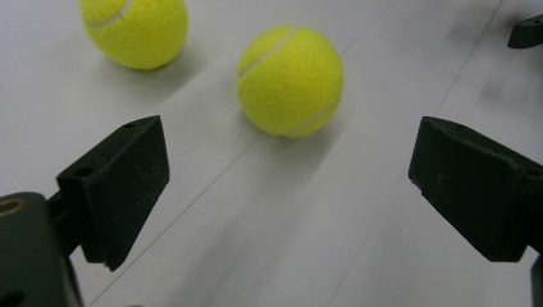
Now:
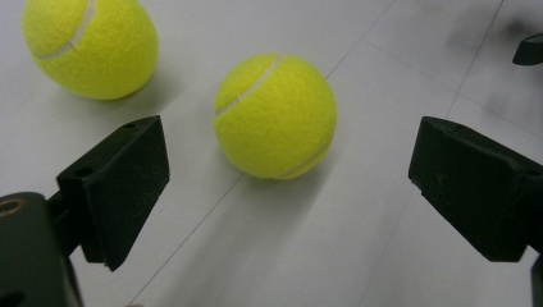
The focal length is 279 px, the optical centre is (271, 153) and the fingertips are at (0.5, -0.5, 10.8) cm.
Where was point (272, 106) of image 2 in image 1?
[289, 63]
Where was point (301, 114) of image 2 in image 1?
[314, 72]
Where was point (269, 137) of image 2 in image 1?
[286, 90]
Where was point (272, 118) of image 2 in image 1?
[289, 73]
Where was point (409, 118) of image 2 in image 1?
[410, 97]
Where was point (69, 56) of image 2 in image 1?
[118, 25]
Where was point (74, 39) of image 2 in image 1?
[124, 9]
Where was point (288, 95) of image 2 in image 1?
[303, 55]
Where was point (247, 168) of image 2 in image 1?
[265, 121]
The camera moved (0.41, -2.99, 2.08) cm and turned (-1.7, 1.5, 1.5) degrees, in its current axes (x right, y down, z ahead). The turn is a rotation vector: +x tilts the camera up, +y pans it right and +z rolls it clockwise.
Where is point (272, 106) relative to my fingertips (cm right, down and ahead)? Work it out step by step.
Match in image 1: (289, 63)
Lens distortion: small
Corrected for the turn = (289, 63) rotated by (1.7, -1.5, -1.5) degrees = (279, 54)
Disparity in y = 54 - 106 = -52 px
Pixels from centre = 54 - 153 = -99 px
Depth = (focal length * move down - pixels from centre * move ahead) / disparity = (279 * (-2.99) - (-99) * 2.08) / (-52) = (-834.21 - (-205.92)) / (-52) = -628.29 / (-52) = 12.1 cm
Right of the camera = (x - centre x) * depth / focal length = (272 - 271) * 12.1 / 279 = 0.0 cm
Down from the camera = (y - centre y) * depth / focal length = (106 - 153) * 12.1 / 279 = -2.0 cm
From the fingertips = (right, down, depth) - fingertips = (0.0, -2.0, 12.1) - (0.5, -0.5, 10.8) = (-0.5, -1.5, 1.3) cm
Between the fingers? no
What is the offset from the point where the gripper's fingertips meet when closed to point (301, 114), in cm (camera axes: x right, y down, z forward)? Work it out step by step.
Match in image 1: (314, 72)
Lens distortion: small
Corrected for the turn = (314, 72) rotated by (1.7, -1.5, -1.5) degrees = (305, 62)
Disparity in y = 62 - 114 = -52 px
Pixels from centre = 62 - 153 = -91 px
Depth = (focal length * move down - pixels from centre * move ahead) / disparity = (279 * (-2.99) - (-91) * 2.08) / (-52) = (-834.21 - (-189.28)) / (-52) = -644.93 / (-52) = 12.4 cm
Right of the camera = (x - centre x) * depth / focal length = (301 - 271) * 12.4 / 279 = 1.3 cm
Down from the camera = (y - centre y) * depth / focal length = (114 - 153) * 12.4 / 279 = -1.7 cm
From the fingertips = (right, down, depth) - fingertips = (1.3, -1.7, 12.4) - (0.5, -0.5, 10.8) = (0.8, -1.2, 1.6) cm
Between the fingers? no
